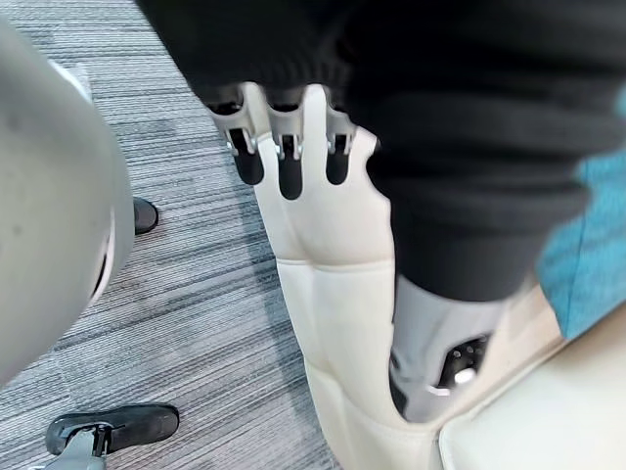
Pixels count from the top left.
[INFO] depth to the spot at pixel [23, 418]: 461 mm
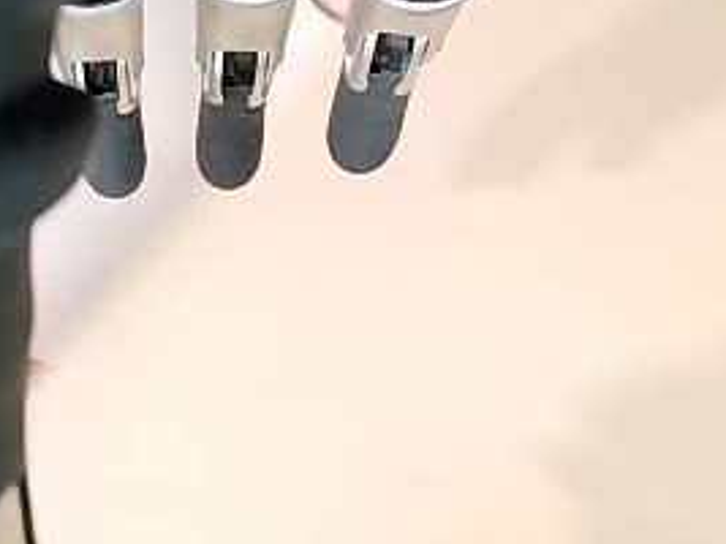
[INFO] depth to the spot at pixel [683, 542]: 190 mm
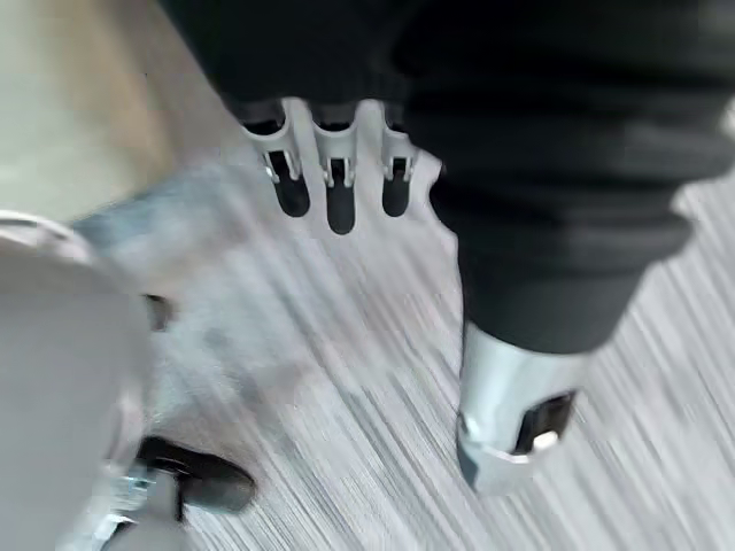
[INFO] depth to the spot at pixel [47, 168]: 314 mm
